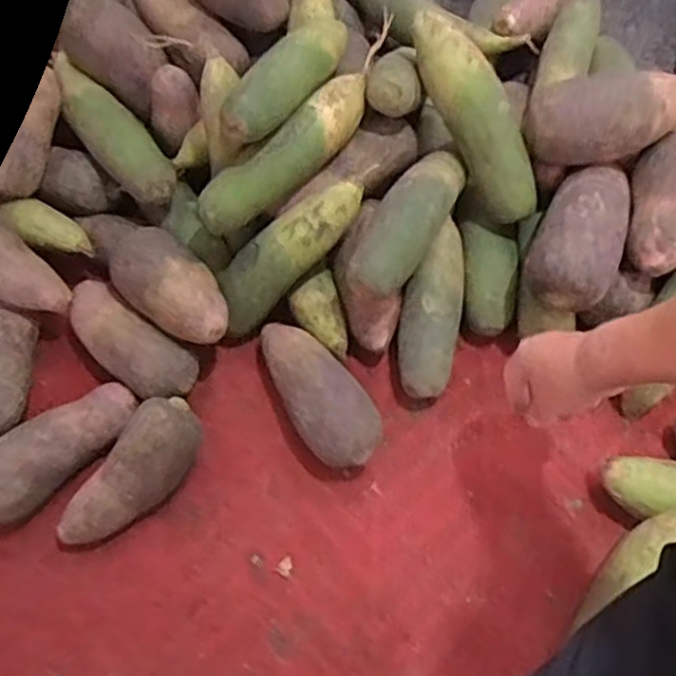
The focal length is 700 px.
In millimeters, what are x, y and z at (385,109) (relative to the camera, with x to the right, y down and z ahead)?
(45, -215, 663)

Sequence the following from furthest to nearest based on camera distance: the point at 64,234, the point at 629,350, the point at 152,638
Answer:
the point at 64,234 > the point at 152,638 > the point at 629,350

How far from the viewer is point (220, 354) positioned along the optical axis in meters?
0.714

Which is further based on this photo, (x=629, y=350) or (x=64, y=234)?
(x=64, y=234)

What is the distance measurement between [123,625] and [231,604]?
0.316 ft

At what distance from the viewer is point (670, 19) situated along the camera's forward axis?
88.2 cm

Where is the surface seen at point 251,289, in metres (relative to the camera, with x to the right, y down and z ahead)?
(-0.083, -0.047, 0.673)

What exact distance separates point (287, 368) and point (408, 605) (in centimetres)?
23.9

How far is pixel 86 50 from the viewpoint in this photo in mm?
711

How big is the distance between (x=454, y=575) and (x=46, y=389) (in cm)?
43.2

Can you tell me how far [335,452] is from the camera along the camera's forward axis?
63.9cm

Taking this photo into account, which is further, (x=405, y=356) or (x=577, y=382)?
(x=405, y=356)

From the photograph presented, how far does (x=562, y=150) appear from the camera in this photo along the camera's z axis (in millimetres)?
654

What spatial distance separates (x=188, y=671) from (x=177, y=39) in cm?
60.3

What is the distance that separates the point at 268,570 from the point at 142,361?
0.224 m

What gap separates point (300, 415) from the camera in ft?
2.124

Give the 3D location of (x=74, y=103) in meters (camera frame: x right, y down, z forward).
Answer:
(-0.268, -0.239, 0.717)

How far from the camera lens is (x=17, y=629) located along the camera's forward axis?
0.624m

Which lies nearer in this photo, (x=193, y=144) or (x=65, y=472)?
(x=65, y=472)

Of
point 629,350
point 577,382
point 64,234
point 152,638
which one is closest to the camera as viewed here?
point 629,350

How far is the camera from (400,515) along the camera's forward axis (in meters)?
0.660

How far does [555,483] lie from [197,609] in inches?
13.77

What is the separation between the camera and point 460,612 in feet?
2.053
